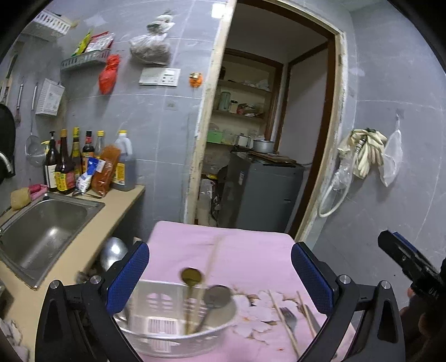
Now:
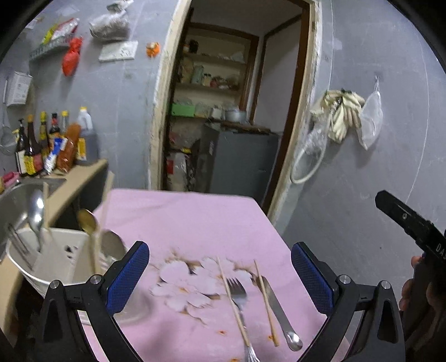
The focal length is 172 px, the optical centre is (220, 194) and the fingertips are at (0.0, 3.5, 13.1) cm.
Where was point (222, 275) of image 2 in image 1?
[275, 305]
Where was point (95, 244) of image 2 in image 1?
[197, 295]
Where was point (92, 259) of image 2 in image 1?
[186, 308]
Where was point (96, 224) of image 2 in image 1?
[201, 277]
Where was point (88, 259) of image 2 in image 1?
[181, 307]
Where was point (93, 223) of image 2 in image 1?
[198, 277]
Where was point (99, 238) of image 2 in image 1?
[203, 290]
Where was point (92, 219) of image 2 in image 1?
[197, 273]
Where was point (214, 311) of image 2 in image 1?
[273, 334]
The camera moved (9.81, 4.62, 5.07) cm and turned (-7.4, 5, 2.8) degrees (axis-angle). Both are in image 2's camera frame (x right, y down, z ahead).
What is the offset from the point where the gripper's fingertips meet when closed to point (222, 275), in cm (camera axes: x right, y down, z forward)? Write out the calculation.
In image 1: (275, 305)
Lens distortion: too large to triangulate
Estimated depth ≈ 28.5 cm
Right of the camera ≈ 0.3 cm
Down from the camera ≈ 14.7 cm
Offset = (right, down, depth) − fingertips = (0.3, 14.7, 28.5) − (0.0, 3.5, 13.1) = (0.3, 11.2, 15.4) cm
If I closed now, would that point be between the fingertips? no
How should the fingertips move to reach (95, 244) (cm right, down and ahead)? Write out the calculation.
In image 1: (197, 295)
Lens distortion: too large to triangulate
Estimated depth ≈ 15.2 cm
Right of the camera ≈ -14.3 cm
Down from the camera ≈ 5.7 cm
Offset = (right, down, depth) − fingertips = (-14.3, 5.7, 15.2) − (0.0, 3.5, 13.1) = (-14.3, 2.2, 2.1) cm
If I closed now, would that point be between the fingertips? no
